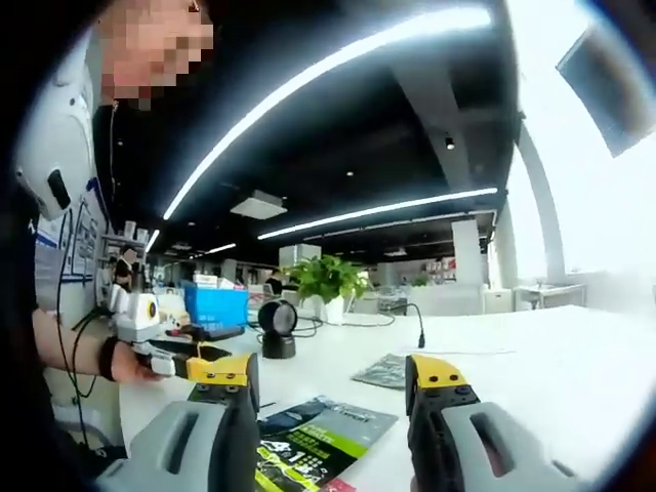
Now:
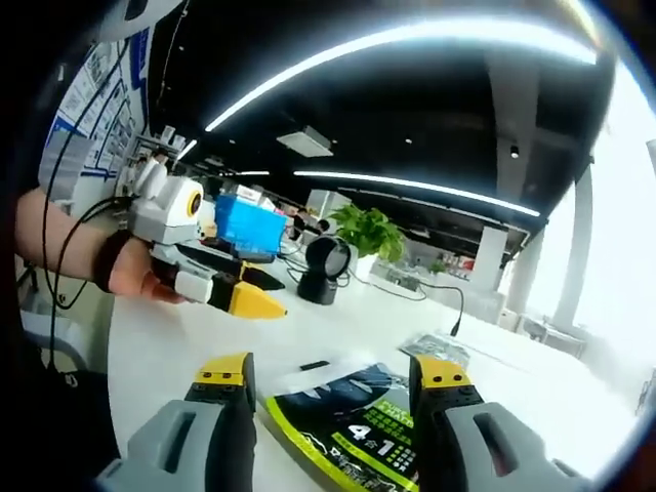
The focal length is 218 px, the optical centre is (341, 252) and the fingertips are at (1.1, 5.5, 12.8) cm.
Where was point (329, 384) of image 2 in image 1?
[268, 418]
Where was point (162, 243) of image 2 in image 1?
[137, 341]
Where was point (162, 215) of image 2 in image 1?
[131, 323]
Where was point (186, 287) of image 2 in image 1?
[158, 368]
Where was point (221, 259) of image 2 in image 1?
[182, 344]
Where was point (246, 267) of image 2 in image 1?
[200, 346]
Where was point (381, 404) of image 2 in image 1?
[308, 427]
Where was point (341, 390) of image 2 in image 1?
[278, 421]
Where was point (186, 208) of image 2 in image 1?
[146, 314]
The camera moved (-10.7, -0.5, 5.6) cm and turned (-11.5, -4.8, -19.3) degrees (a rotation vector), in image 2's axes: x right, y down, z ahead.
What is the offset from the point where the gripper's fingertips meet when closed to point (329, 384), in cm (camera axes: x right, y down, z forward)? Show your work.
In image 1: (268, 418)
Lens distortion: too large to triangulate
Depth by eye ≈ 16.6 cm
Right of the camera ≈ -1.0 cm
Down from the camera ≈ 11.6 cm
From the fingertips = (right, down, depth) − fingertips = (-1.0, 11.6, 16.6) − (1.1, 5.5, 12.8) = (-2.1, 6.1, 3.8) cm
Between the fingers? no
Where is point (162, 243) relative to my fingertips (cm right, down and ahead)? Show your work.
In image 1: (137, 341)
Lens distortion: too large to triangulate
Depth by eye ≈ 14.3 cm
Right of the camera ≈ -15.7 cm
Down from the camera ≈ -0.8 cm
From the fingertips = (right, down, depth) − fingertips = (-15.7, -0.8, 14.3) − (1.1, 5.5, 12.8) = (-16.8, -6.3, 1.5) cm
Between the fingers? no
